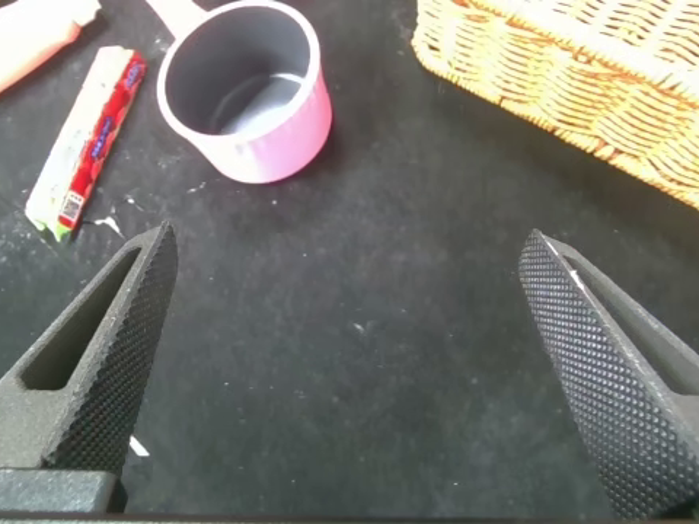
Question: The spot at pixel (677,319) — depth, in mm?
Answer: 222

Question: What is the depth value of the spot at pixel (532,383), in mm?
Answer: 223

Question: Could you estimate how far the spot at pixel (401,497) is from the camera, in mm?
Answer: 218

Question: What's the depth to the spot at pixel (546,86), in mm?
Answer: 234

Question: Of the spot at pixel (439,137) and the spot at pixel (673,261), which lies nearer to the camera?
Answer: spot at pixel (673,261)

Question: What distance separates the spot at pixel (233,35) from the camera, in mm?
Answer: 264

